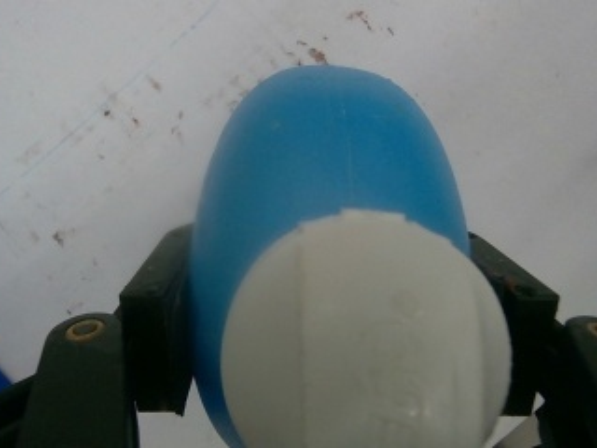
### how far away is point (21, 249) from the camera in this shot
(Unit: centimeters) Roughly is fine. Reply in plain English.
The camera sees point (21, 249) at a depth of 22 cm.

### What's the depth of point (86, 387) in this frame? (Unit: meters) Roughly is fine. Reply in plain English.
From the lens, point (86, 387) is about 0.06 m away.

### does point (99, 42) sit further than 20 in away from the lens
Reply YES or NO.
NO.

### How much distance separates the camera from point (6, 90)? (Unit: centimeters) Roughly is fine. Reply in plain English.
The distance from the camera to point (6, 90) is 22 cm.

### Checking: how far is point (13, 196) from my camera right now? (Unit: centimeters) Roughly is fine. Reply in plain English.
The depth of point (13, 196) is 22 cm.

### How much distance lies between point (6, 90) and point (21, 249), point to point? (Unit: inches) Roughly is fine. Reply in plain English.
Taking depth into account, point (6, 90) and point (21, 249) are 4 in apart.

